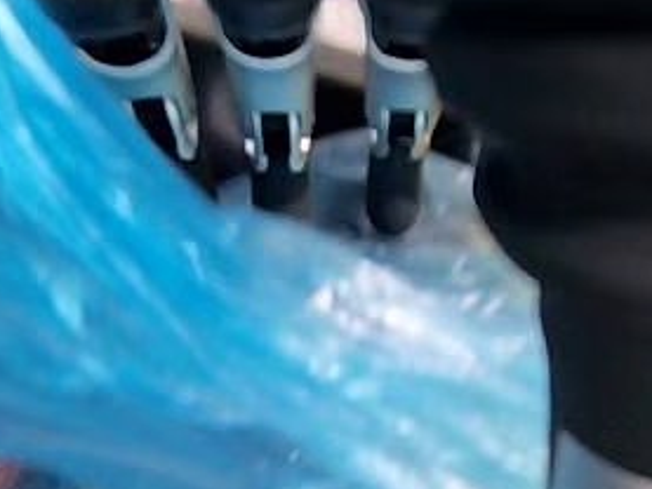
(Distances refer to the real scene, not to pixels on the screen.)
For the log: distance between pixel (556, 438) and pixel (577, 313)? 1.7 centimetres.
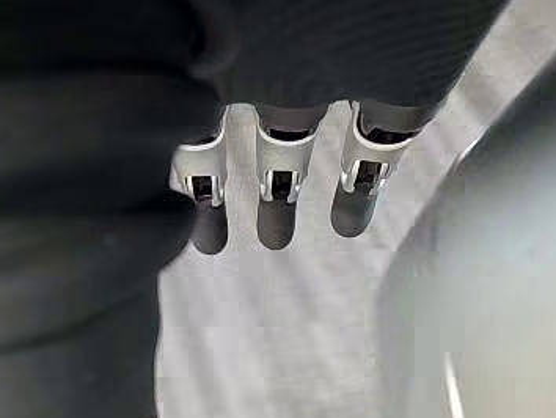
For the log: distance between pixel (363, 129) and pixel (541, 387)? 14.7 centimetres.
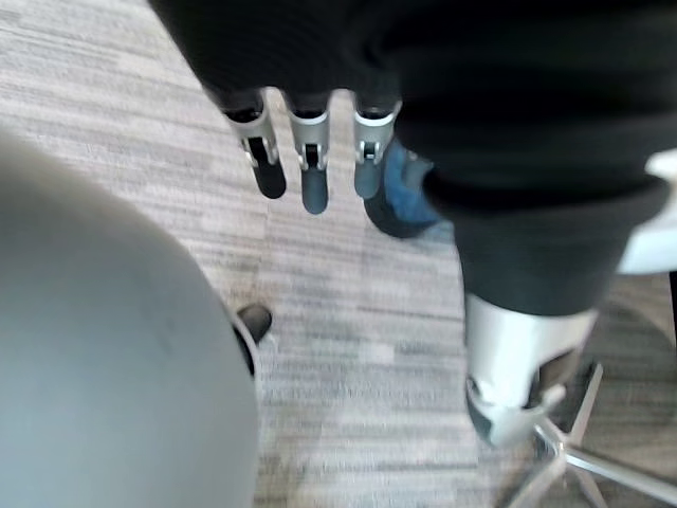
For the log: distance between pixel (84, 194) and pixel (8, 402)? 7.2 centimetres.
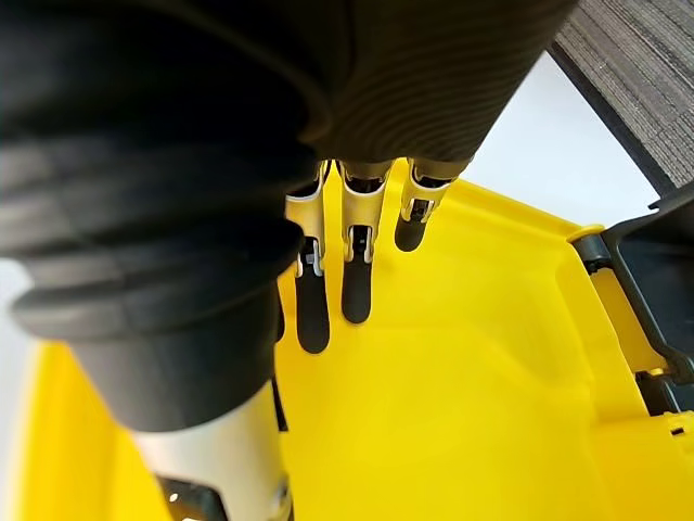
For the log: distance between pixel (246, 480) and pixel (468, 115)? 8.6 centimetres.
